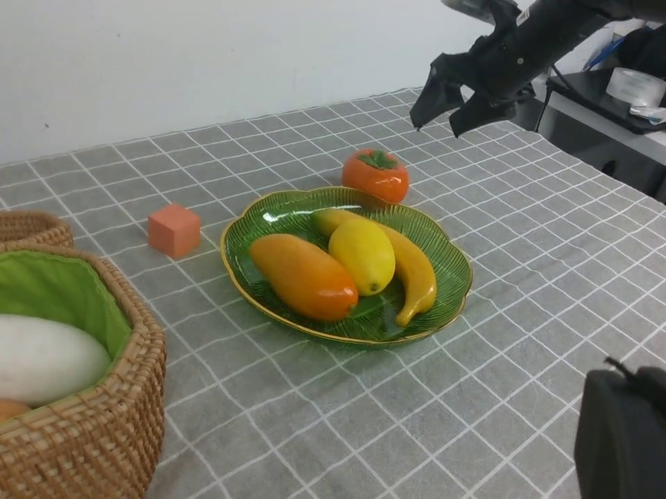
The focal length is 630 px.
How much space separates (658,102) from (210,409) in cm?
129.2

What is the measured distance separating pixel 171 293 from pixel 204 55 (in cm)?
39.2

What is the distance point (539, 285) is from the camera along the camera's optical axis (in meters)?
0.746

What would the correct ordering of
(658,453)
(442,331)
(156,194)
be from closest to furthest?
(658,453) < (442,331) < (156,194)

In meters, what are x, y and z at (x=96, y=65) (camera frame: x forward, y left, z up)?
(0.781, 0.281, 0.220)

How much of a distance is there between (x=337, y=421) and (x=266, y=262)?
17.5 centimetres

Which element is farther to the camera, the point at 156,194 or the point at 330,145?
the point at 330,145

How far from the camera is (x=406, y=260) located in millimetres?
643

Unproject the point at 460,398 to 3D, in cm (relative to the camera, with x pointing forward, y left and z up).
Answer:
(57.1, -11.8, -13.8)

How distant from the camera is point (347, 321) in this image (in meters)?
0.613

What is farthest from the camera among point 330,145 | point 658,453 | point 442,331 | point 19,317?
point 330,145

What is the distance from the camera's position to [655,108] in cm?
136.6

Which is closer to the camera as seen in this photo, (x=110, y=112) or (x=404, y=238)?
(x=404, y=238)

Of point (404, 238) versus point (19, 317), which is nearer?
point (19, 317)

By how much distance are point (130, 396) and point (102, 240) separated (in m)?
0.349

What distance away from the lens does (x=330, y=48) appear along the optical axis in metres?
1.025

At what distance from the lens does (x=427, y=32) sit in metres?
1.169

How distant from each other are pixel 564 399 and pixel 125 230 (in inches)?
19.30

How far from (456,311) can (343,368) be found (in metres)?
0.126

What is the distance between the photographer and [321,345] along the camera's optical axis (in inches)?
23.54

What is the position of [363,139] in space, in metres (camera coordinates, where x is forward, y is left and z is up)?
(1.017, -0.049, 0.179)

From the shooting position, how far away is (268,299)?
630mm

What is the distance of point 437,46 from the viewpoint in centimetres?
121.7
